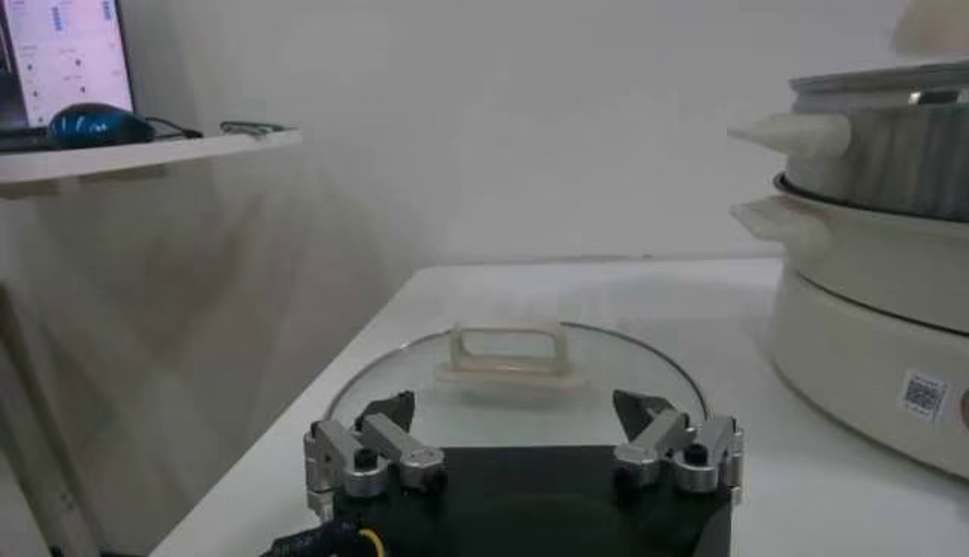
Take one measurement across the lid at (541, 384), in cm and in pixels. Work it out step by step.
Actual size ≈ 28.6 cm
Edge pixels: (343, 389), (691, 381)
Size in pixels = √((691 - 343)² + (389 - 381)²) = 348 px
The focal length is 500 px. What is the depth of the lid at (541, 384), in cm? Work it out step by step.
Distance = focal length · actual size / size in pixels = 500 · 28.6 / 348 = 41.1 cm
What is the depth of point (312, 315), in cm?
81.3
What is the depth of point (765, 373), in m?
0.398
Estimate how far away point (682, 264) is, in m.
0.658
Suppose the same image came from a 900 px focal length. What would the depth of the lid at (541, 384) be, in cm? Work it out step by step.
Distance = focal length · actual size / size in pixels = 900 · 28.6 / 348 = 74.0 cm
